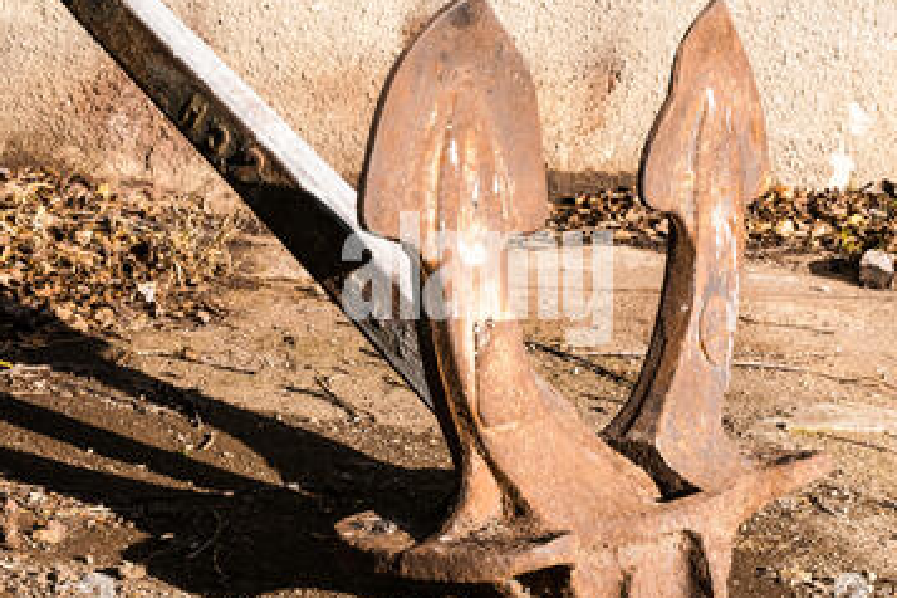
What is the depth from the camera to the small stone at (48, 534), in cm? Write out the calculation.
Edges: (31, 533), (68, 533)
Physical size parallel to the image plane ≈ 7.7 cm
Apparent size = 68 - 31 = 37 px
Focal length ≈ 1440 px
Depth = focal length × physical size / apparent size = 1440 × 7.7 / 37 = 299.7 cm
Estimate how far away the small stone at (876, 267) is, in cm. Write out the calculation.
Edges: (876, 248), (876, 289)
Physical size parallel to the image plane ≈ 14.4 cm
Apparent size = 289 - 248 = 41 px
Depth = focal length × physical size / apparent size = 1440 × 14.4 / 41 = 505.8 cm
